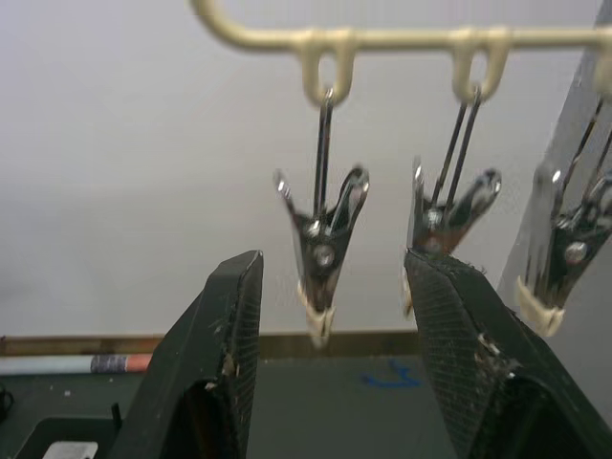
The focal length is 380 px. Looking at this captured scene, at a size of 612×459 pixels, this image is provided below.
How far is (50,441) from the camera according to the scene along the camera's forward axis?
89.0cm

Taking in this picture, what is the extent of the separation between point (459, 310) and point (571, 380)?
0.020m

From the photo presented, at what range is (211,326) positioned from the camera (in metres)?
0.068

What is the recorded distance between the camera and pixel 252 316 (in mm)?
84

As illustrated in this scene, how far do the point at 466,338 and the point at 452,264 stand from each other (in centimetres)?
2.1

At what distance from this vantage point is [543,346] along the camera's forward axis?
0.064 metres

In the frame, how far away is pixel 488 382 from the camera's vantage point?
0.061m

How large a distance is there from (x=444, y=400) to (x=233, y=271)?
0.175ft

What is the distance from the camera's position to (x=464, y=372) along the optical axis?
0.227ft

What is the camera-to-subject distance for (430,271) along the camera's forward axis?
87 mm

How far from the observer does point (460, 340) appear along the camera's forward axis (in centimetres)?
7.0

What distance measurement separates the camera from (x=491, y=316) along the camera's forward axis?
68 mm

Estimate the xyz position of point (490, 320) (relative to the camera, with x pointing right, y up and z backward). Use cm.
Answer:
(3.4, -1.7, -6.7)

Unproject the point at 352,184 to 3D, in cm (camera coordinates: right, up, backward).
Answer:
(2.2, 2.0, -17.1)

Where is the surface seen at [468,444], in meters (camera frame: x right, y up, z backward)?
(0.030, -0.039, -0.068)
